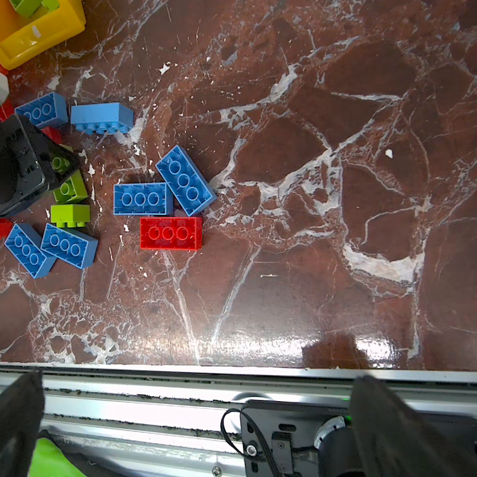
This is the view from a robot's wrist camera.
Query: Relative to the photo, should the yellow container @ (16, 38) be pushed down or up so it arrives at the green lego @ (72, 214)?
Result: down
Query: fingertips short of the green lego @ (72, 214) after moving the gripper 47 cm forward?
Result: nope
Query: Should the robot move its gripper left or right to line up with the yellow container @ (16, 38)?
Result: left
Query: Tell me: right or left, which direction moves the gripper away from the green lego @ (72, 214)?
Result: right
